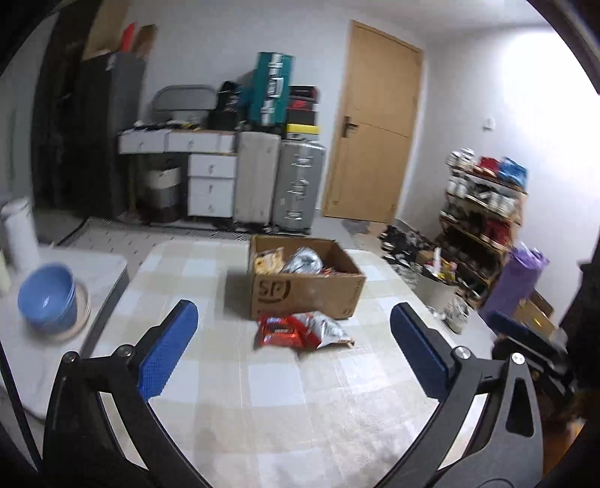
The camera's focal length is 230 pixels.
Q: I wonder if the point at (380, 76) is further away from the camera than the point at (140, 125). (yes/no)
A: Yes.
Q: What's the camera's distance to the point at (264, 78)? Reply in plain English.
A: About 1.62 meters.
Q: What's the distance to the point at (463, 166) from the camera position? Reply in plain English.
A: Roughly 1.66 meters.
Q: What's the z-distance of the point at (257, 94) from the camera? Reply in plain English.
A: 1.68 meters from the camera.
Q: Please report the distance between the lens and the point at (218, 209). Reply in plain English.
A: 1.95 meters or so.
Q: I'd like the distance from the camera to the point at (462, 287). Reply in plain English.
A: 1.62 meters, roughly.
